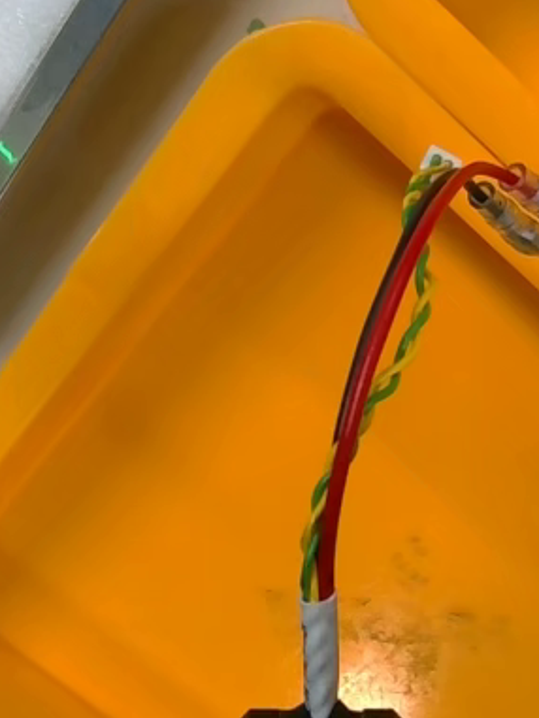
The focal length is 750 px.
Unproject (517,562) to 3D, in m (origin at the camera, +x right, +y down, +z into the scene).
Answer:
(0.092, 0.076, 0.270)

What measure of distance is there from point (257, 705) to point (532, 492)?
0.152 meters

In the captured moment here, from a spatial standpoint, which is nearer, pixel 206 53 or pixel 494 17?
pixel 494 17

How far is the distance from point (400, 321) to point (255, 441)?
7.0 cm

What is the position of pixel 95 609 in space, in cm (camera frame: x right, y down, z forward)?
(-7.2, 10.5, 31.4)

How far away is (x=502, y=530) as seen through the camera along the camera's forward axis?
26.7 cm

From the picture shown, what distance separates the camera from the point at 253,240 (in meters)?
0.251

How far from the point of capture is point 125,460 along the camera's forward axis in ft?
0.943

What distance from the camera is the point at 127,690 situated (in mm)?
325

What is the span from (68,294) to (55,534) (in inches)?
5.56

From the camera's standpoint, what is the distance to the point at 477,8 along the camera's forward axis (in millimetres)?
214

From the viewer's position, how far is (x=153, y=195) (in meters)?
0.185

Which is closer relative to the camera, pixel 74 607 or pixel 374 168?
pixel 374 168

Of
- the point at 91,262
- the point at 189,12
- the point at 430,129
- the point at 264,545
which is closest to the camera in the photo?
the point at 430,129

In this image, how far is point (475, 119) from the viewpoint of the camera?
165mm

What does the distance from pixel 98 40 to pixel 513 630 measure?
0.817 ft

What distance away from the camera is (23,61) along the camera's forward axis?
0.242 m

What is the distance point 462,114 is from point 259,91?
0.153ft

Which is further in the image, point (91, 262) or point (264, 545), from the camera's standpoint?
point (264, 545)

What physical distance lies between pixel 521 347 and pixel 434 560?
0.292 feet

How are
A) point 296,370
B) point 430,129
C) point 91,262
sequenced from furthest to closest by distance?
1. point 296,370
2. point 91,262
3. point 430,129

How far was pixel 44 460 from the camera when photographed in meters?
0.294

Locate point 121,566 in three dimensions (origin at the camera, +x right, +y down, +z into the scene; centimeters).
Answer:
(-5.9, 8.4, 30.4)
